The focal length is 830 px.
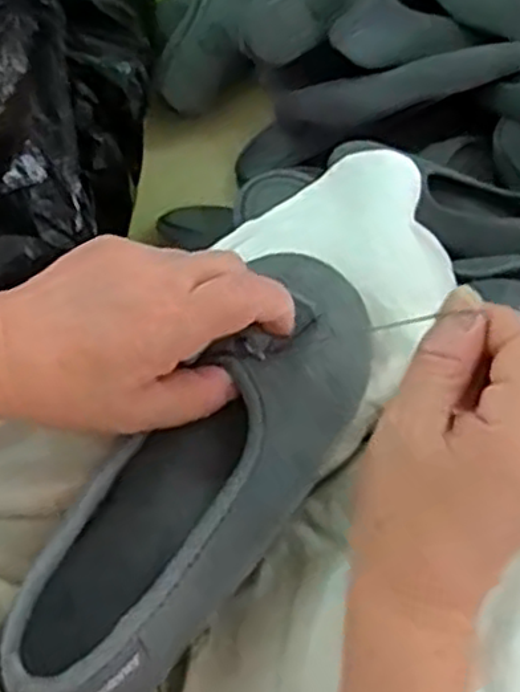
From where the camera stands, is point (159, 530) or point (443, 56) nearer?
point (159, 530)

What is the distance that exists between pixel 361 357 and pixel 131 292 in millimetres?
118

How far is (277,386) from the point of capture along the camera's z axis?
377mm

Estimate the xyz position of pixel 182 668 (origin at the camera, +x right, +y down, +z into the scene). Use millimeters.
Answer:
(-38, 156, 417)

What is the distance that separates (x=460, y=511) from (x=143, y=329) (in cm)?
13.9

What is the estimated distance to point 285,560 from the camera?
433 mm

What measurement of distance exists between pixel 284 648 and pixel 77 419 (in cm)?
14.9

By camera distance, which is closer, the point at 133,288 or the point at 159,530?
the point at 133,288

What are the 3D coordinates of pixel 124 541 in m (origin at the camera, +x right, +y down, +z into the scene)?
(-0.062, 0.089, 0.387)

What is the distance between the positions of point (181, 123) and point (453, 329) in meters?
0.619

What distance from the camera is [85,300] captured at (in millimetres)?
340

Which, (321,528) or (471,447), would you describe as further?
(321,528)

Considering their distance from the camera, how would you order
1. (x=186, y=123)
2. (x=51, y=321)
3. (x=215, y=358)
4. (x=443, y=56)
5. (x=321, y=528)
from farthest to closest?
(x=186, y=123)
(x=443, y=56)
(x=321, y=528)
(x=215, y=358)
(x=51, y=321)

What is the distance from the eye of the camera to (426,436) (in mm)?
311

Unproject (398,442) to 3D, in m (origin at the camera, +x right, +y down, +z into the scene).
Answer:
(0.051, 0.035, 0.314)

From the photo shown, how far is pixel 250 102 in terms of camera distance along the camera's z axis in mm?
874

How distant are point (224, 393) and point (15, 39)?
0.421m

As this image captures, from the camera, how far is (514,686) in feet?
1.290

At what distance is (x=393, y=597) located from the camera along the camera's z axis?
1.006 feet

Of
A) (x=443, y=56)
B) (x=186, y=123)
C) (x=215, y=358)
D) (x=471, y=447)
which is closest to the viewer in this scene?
(x=471, y=447)

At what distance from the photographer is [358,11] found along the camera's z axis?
73.1 cm

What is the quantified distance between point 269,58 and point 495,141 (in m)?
0.228

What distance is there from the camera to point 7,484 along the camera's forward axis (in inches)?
16.17
